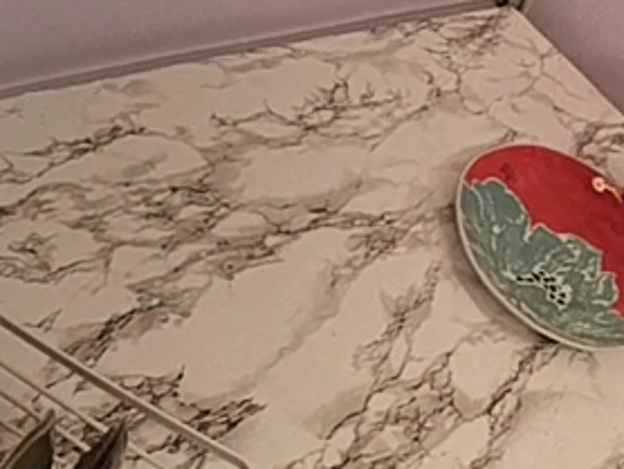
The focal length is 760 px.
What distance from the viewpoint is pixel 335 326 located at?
1.766 ft

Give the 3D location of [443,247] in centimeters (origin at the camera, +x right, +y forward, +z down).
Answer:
(10.7, 61.3, 1.2)

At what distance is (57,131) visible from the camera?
575mm

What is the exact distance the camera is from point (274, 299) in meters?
0.537

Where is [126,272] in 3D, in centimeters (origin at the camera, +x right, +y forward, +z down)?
(-12.8, 51.5, 2.7)

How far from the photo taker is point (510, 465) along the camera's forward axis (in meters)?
0.506

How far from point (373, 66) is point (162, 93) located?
0.222 meters

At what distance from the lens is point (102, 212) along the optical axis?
21.27 inches

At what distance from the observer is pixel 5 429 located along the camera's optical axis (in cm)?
42.0

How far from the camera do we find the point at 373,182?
25.10 inches

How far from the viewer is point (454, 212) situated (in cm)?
64.3

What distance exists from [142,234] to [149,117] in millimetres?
122

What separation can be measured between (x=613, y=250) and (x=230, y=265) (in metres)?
0.348

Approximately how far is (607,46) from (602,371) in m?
0.445

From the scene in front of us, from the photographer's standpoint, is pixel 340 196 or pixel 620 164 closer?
pixel 340 196

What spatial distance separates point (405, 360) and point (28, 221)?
11.31 inches

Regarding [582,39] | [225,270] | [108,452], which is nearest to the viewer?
[108,452]

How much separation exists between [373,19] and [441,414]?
45.2 cm

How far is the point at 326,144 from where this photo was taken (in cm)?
65.1

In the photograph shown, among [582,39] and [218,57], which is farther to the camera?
[582,39]

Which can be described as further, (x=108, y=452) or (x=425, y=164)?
(x=425, y=164)

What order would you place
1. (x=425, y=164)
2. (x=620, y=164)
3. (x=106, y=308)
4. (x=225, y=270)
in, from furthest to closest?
(x=620, y=164)
(x=425, y=164)
(x=225, y=270)
(x=106, y=308)

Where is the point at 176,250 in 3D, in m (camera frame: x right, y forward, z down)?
(-0.097, 0.539, 0.012)
